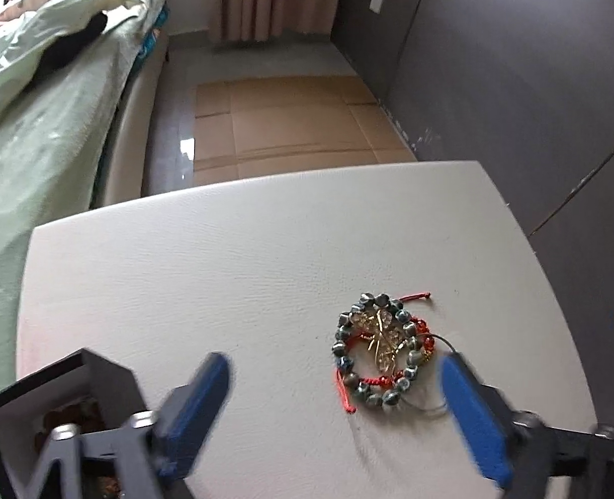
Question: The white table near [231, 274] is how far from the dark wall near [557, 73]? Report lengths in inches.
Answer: 25.7 inches

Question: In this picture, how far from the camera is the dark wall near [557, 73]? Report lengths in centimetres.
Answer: 37.0 centimetres

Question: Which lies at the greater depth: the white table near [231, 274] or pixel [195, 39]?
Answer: pixel [195, 39]

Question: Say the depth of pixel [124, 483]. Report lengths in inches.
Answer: 1.7 inches

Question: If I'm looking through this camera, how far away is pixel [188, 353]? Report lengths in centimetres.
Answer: 16.4 centimetres

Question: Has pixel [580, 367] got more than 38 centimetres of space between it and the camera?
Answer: nope

